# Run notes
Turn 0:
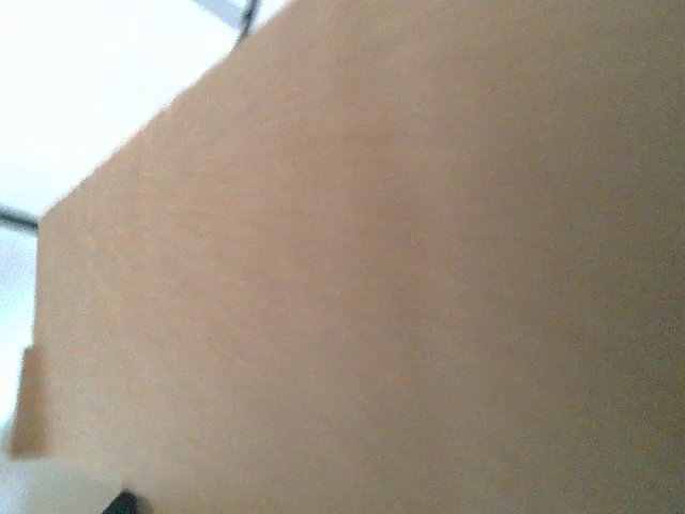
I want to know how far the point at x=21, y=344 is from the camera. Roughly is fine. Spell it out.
Eleven centimetres.
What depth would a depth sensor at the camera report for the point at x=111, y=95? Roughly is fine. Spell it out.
Thirteen centimetres.
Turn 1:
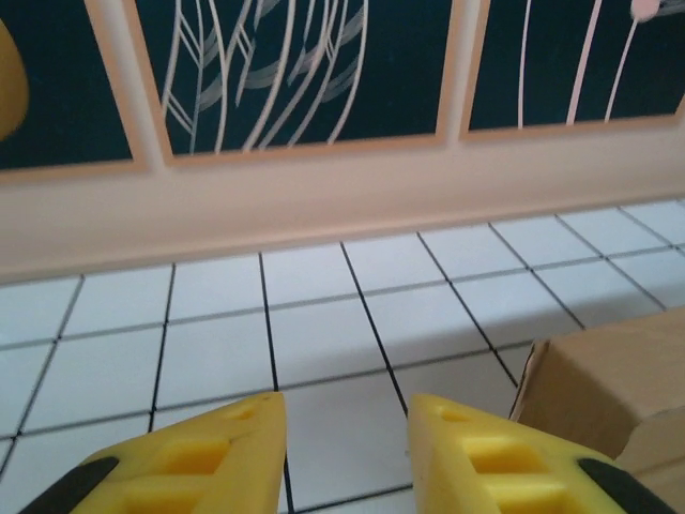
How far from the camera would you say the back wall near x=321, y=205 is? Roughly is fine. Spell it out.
Fifty-four centimetres.
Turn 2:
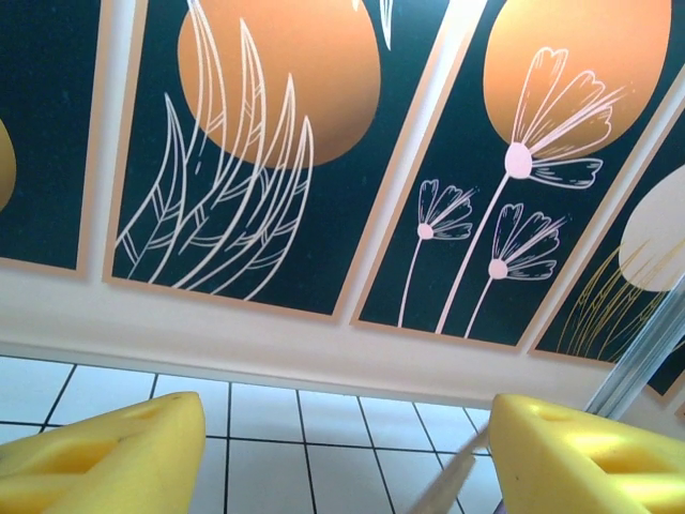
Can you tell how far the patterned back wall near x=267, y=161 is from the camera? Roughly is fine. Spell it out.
Fifty-two centimetres.
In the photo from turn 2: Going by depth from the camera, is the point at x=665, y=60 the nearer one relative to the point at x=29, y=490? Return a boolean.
False
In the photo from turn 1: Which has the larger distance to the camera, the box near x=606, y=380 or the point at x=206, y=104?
The point at x=206, y=104.
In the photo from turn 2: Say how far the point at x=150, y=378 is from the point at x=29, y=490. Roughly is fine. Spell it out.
Fifty-six centimetres.
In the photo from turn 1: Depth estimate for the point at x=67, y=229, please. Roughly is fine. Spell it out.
Forty-eight centimetres.
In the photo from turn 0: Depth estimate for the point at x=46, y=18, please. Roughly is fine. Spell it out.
Twelve centimetres.
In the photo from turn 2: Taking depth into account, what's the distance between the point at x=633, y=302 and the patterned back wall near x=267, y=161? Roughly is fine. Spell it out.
Seventy centimetres.
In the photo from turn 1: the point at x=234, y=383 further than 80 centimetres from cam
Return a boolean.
False
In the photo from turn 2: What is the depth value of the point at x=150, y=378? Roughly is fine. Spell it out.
Fifty-six centimetres.
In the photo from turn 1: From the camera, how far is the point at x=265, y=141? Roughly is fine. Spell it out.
Forty-eight centimetres.
